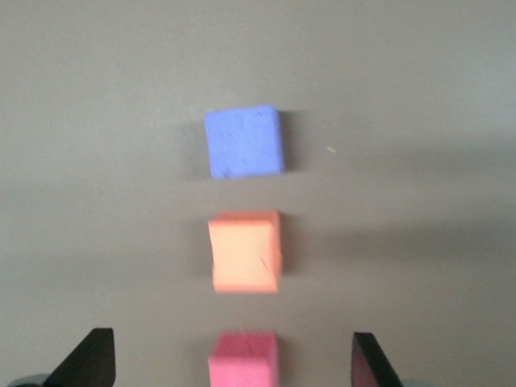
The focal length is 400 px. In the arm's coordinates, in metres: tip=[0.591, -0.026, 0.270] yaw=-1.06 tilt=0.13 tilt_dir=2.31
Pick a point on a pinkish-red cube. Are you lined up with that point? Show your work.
Pinkish-red cube: at (244, 373)
Spot straight below the gripper: (276, 242)
Error right in the image ≈ -0.032 m
Error up in the image ≈ -0.129 m
Image right, in the arm's axes = (cos(yaw), sin(yaw)) = (cos(-1.06), sin(-1.06)) = (0.489, -0.872)
Image up, in the arm's axes = (-sin(yaw), cos(yaw)) = (0.872, 0.489)
Move = error right × image right + error up × image up = -0.032 × (0.489, -0.872) + (-0.129) × (0.872, 0.489) = (-0.128, -0.035) m
Target = tip + move = (0.591, -0.026) + (-0.128, -0.035) = (0.463, -0.061) m
Distance to move = √((-0.128)² + (-0.035)²) = 0.133 m
Lined up (within 0.02 m)? 0.133 ≥ 0.02, so no
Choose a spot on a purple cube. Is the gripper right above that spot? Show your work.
Purple cube: at (244, 142)
Spot straight below the gripper: (276, 242)
Error right in the image ≈ -0.025 m
Error up in the image ≈ 0.093 m
Image right, in the arm's axes = (cos(yaw), sin(yaw)) = (cos(-1.06), sin(-1.06)) = (0.489, -0.872)
Image up, in the arm's axes = (-sin(yaw), cos(yaw)) = (0.872, 0.489)
Move = error right × image right + error up × image up = -0.025 × (0.489, -0.872) + 0.093 × (0.872, 0.489) = (0.069, 0.067) m
Target = tip + move = (0.591, -0.026) + (0.069, 0.067) = (0.660, 0.041) m
Distance to move = √(0.069² + 0.067²) = 0.096 m
Lined up (within 0.02 m)? 0.096 ≥ 0.02, so no
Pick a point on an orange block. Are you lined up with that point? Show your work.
Orange block: at (244, 251)
Spot straight below the gripper: (276, 242)
Error right in the image ≈ -0.028 m
Error up in the image ≈ -0.006 m
Image right, in the arm's axes = (cos(yaw), sin(yaw)) = (cos(-1.06), sin(-1.06)) = (0.489, -0.872)
Image up, in the arm's axes = (-sin(yaw), cos(yaw)) = (0.872, 0.489)
Move = error right × image right + error up × image up = -0.028 × (0.489, -0.872) + (-0.006) × (0.872, 0.489) = (-0.019, 0.021) m
Target = tip + move = (0.591, -0.026) + (-0.019, 0.021) = (0.572, -0.005) m
Distance to move = √((-0.019)² + 0.021²) = 0.028 m
Lined up (within 0.02 m)? 0.028 ≥ 0.02, so no
